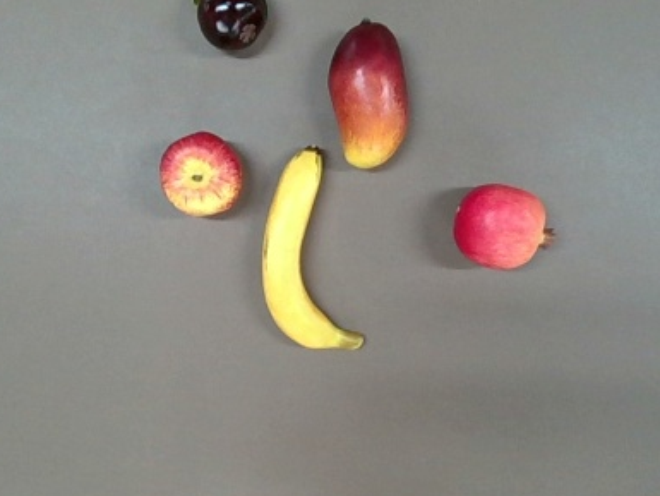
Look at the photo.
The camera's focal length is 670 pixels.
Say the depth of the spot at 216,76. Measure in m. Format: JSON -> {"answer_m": 0.629}
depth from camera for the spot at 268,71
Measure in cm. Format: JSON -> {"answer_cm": 62.9}
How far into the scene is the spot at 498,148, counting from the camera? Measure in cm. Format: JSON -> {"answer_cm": 63.5}
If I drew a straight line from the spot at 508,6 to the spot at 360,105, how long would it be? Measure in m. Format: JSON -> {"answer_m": 0.173}
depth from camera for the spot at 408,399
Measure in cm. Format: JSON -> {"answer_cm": 65.1}
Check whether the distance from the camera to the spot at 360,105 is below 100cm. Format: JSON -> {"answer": true}
